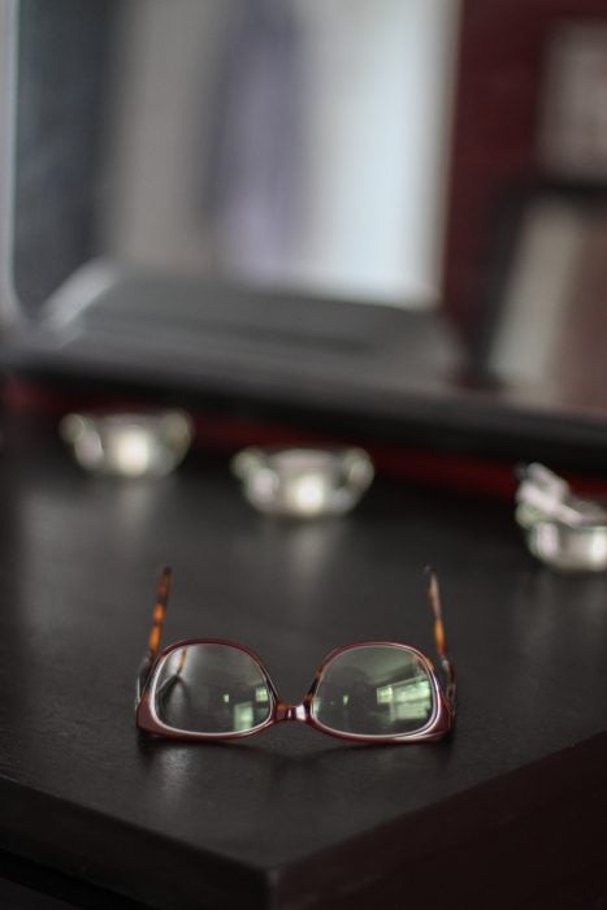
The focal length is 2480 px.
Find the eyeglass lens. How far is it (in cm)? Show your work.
Pixel: (374, 692)
Endpoints: (313, 698), (432, 688)
Size in the image = sqrt((432 - 313)**2 + (698 - 688)**2) = 119 px
True size ~ 5.1 cm
Distance from the camera = focal length * true size / size in the image = 2480 * 5.1 / 119 = 106.3 cm
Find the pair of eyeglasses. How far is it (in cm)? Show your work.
Pixel: (329, 702)
Endpoints: (139, 684), (454, 692)
Size in the image = sqrt((454 - 139)**2 + (692 - 684)**2) = 315 px
True size ~ 13.4 cm
Distance from the camera = focal length * true size / size in the image = 2480 * 13.4 / 315 = 105.5 cm
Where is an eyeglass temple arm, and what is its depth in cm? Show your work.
Pixel: (441, 636)
Endpoints: (429, 568), (452, 707)
Size in the image = sqrt((452 - 429)**2 + (707 - 568)**2) = 141 px
True size ~ 6.4 cm
Distance from the camera = focal length * true size / size in the image = 2480 * 6.4 / 141 = 112.6 cm
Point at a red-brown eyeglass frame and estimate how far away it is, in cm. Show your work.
Pixel: (284, 707)
Endpoints: (138, 679), (452, 687)
Size in the image = sqrt((452 - 138)**2 + (687 - 679)**2) = 314 px
True size ~ 13.4 cm
Distance from the camera = focal length * true size / size in the image = 2480 * 13.4 / 314 = 105.8 cm
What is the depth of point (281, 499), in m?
1.475
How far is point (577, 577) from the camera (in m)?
1.326
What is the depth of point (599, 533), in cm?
132.3
